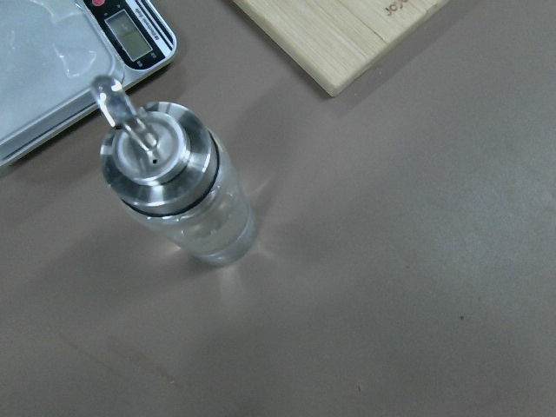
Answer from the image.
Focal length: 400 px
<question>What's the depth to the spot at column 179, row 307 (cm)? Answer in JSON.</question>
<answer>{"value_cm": 32.7}</answer>
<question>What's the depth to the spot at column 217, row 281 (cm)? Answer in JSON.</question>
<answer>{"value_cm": 33.0}</answer>
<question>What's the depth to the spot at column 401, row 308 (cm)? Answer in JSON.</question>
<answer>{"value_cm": 31.6}</answer>
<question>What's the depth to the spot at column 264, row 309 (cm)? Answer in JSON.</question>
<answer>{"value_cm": 32.3}</answer>
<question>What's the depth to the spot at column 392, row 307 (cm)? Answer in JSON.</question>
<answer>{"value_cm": 31.7}</answer>
